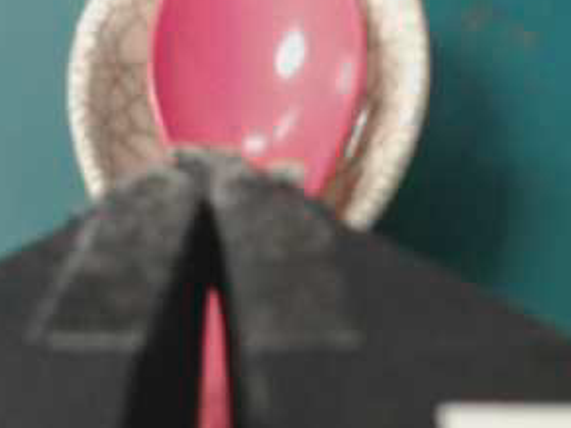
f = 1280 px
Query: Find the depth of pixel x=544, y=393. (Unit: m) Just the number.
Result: 0.082
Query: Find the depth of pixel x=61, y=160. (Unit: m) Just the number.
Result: 0.246
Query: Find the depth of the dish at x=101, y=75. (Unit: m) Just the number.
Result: 0.221
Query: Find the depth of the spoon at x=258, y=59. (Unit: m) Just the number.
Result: 0.222
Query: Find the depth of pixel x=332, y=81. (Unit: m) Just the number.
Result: 0.213
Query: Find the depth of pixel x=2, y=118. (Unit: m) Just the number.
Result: 0.253
